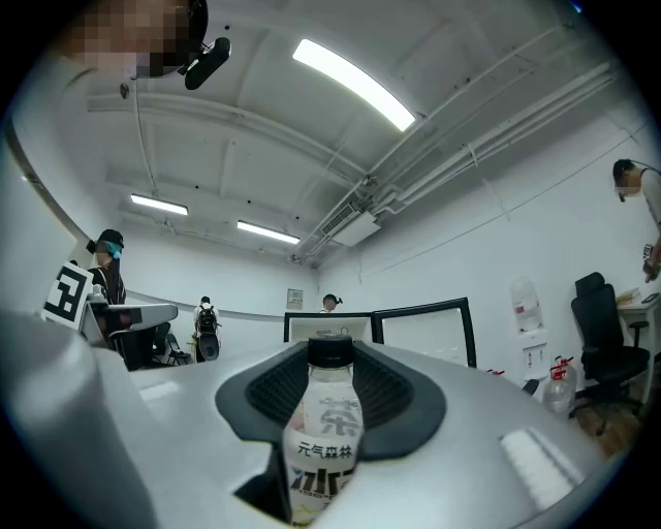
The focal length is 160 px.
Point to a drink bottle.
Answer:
(328, 424)

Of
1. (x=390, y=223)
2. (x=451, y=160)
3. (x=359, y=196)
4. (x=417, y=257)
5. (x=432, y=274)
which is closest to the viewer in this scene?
(x=451, y=160)

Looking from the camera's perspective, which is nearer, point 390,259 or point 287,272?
point 390,259

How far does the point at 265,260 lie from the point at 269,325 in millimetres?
1771

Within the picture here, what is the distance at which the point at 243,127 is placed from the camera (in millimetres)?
1608

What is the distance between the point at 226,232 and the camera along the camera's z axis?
133.65 inches

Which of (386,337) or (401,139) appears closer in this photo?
(386,337)

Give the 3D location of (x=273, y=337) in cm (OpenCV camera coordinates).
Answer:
(-149.2, 194.5, 368.3)

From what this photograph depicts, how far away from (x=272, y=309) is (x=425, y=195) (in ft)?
14.115

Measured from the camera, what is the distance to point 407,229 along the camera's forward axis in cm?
261.7

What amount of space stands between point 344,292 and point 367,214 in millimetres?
2001

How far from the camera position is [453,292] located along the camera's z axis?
178.2 cm

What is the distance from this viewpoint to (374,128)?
1.829m

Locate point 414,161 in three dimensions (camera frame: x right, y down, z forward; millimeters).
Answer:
(1263, -1517, 1948)

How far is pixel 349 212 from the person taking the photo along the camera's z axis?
8.437 ft

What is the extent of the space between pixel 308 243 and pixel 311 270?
3.813 feet

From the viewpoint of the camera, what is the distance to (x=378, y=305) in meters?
2.848

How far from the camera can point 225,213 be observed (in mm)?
2964
